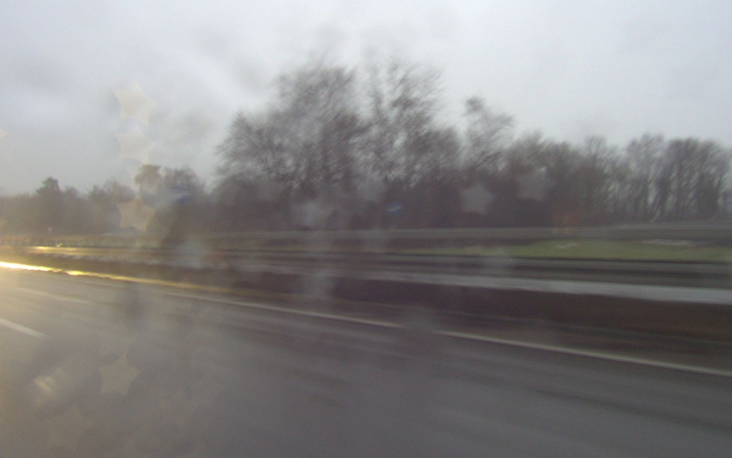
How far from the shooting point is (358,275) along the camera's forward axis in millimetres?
10289

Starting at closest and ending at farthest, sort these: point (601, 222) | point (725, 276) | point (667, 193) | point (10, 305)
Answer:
point (725, 276), point (667, 193), point (601, 222), point (10, 305)

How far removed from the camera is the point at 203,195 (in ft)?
48.5

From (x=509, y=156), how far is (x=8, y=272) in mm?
20356

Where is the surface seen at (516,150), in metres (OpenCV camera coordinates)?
(2.46, -1.25, 7.58)

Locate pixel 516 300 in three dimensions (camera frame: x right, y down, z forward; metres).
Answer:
(2.47, 1.15, 7.66)

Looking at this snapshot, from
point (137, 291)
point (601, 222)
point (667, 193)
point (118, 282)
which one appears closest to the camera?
point (667, 193)

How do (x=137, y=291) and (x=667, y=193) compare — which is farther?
(x=137, y=291)

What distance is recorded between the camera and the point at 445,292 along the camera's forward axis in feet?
27.6

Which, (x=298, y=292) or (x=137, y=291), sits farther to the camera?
(x=137, y=291)

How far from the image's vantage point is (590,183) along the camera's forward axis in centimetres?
724

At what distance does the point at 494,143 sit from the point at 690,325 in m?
41.8

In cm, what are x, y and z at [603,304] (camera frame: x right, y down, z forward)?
(358, 111, 705)

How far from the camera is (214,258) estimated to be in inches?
510

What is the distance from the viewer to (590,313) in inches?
260

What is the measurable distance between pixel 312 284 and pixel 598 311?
19.2 ft

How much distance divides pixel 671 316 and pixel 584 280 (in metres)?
1.17

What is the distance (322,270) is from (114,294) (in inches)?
204

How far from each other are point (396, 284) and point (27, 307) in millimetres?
7651

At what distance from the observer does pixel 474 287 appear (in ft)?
30.1

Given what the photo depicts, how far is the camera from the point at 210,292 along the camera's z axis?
1144cm

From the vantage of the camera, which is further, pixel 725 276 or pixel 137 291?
pixel 137 291

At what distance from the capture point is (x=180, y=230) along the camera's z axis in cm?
6199
